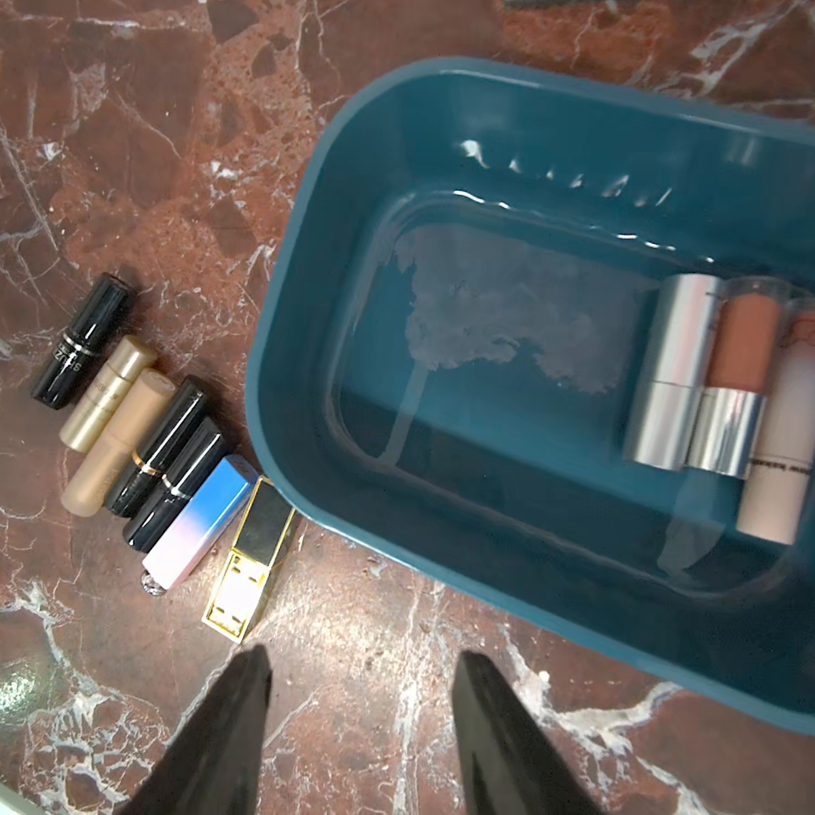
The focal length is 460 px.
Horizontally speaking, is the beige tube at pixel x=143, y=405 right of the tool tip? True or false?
False.
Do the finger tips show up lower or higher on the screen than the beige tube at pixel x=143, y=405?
Lower.
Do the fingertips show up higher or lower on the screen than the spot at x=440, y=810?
Higher.
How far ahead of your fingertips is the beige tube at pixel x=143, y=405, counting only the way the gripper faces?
~151 mm.
